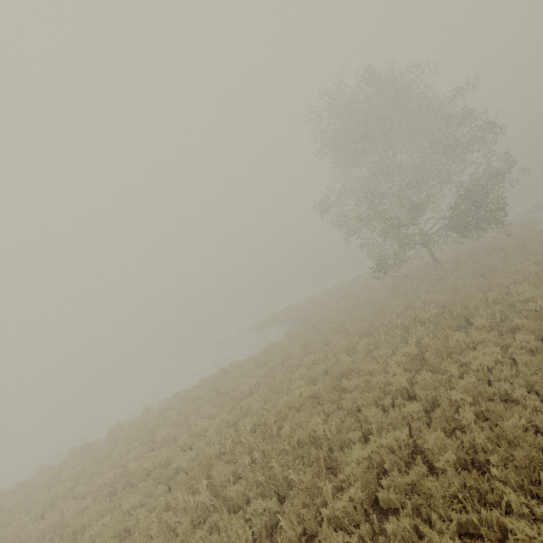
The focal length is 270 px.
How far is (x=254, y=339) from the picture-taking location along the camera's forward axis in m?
28.6

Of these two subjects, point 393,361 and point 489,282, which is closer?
point 393,361

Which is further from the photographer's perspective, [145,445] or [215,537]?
[145,445]

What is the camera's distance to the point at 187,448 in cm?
1058

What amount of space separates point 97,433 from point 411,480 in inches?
830

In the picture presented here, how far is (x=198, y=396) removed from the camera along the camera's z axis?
1666 centimetres

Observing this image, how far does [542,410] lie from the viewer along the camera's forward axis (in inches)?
207

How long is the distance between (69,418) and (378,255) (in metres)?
34.7

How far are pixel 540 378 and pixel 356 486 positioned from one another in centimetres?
487

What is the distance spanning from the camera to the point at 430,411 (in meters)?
7.18

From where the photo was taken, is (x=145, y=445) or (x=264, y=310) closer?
(x=145, y=445)

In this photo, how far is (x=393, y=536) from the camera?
14.6 ft

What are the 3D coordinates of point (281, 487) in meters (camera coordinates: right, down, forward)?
(0.23, 5.02, 6.32)

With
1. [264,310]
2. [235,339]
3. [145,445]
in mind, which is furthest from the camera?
[264,310]

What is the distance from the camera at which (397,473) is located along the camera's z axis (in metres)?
5.27

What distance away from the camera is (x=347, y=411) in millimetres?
8320

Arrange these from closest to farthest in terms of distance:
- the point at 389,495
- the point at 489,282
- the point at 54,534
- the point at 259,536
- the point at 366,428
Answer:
the point at 389,495
the point at 259,536
the point at 366,428
the point at 54,534
the point at 489,282

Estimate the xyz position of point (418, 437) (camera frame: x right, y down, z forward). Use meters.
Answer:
(3.41, 3.84, 6.29)

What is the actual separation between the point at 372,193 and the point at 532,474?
20.9 m

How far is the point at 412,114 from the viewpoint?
21719 millimetres

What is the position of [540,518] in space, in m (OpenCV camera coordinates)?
(3.88, 3.56, 3.91)
